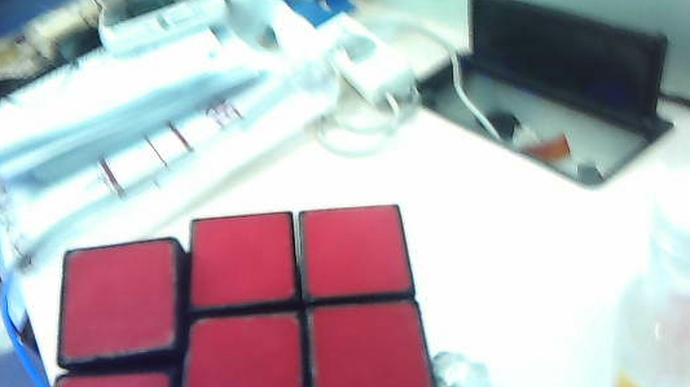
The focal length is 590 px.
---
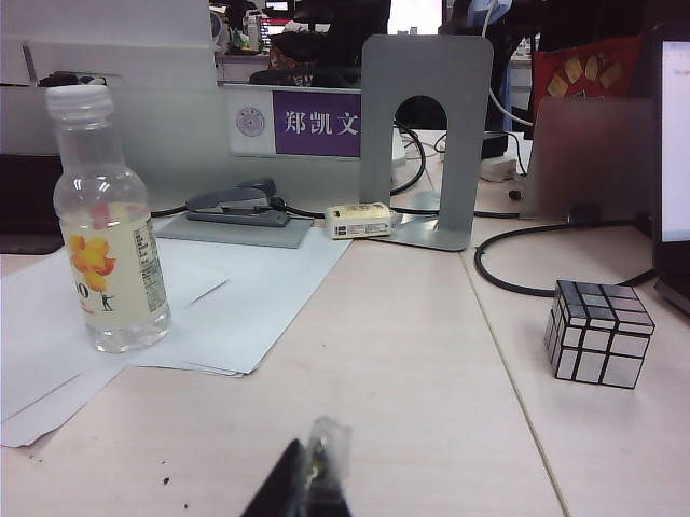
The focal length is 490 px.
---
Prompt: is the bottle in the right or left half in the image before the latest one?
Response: right

